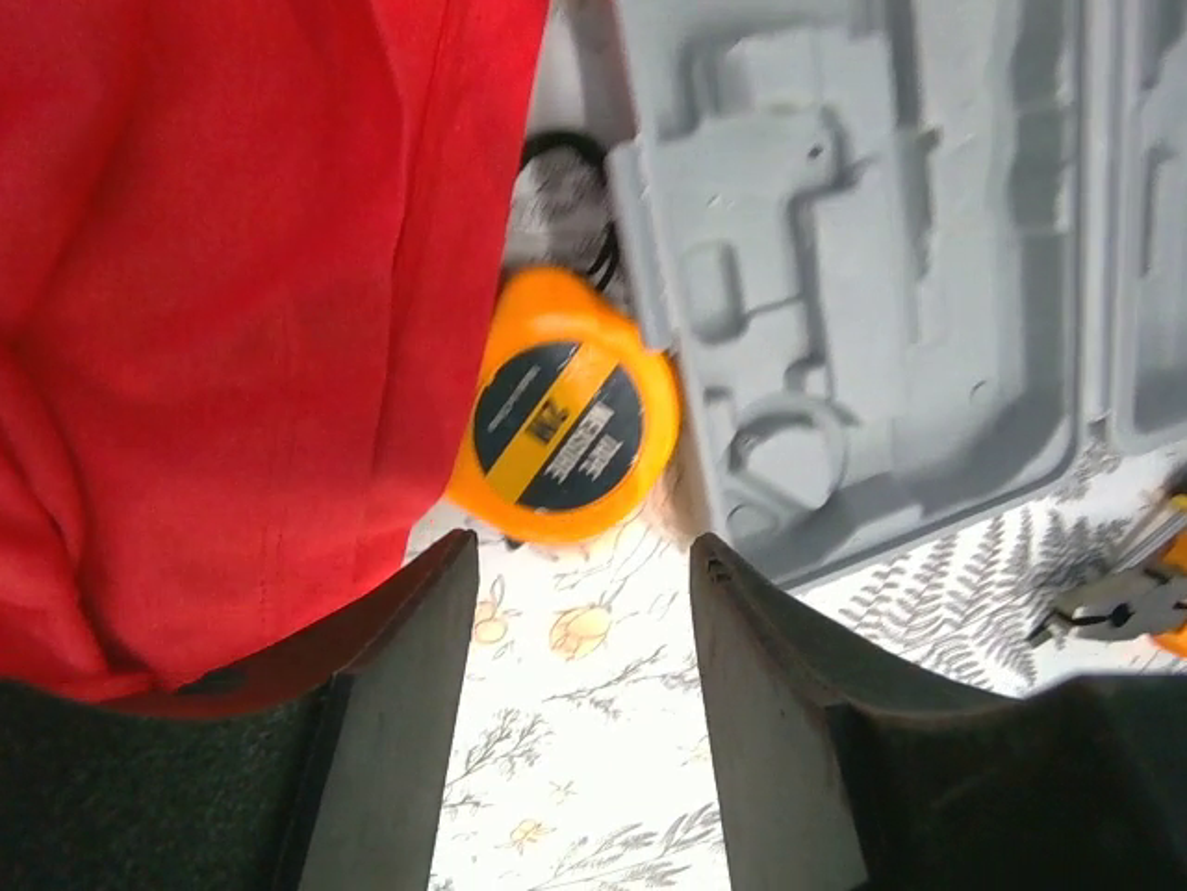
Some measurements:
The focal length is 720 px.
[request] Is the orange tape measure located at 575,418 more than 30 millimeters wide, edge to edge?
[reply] yes
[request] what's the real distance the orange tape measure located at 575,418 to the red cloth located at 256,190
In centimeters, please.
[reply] 7.9 centimeters
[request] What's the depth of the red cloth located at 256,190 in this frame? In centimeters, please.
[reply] 13.5 centimeters
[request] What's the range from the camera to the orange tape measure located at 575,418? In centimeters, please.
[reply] 16.7 centimeters
